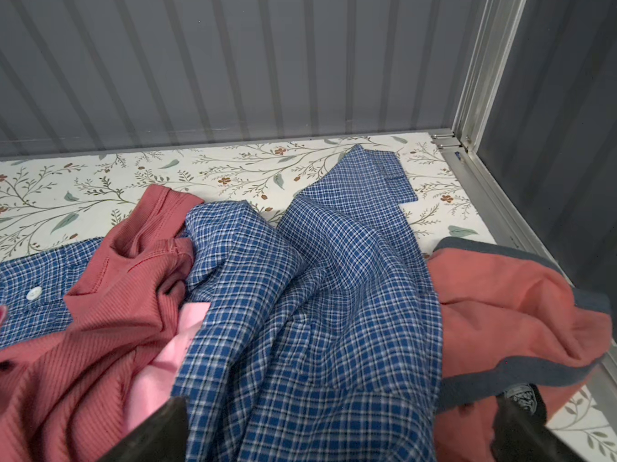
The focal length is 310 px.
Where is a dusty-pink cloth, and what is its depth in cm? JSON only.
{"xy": [152, 384], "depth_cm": 15.1}
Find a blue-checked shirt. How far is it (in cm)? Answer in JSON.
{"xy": [308, 380], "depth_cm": 16.5}
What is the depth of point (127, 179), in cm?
40.7
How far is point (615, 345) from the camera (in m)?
0.302
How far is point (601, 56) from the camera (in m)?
0.293
